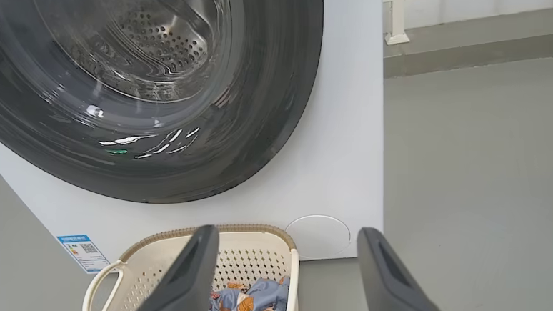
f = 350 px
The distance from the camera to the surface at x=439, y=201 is 27 in.
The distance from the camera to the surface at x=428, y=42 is 46 in.
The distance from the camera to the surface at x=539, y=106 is 34 in.
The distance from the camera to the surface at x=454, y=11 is 50 in.
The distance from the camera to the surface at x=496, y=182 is 27 in.
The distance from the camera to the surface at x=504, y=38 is 43 in.
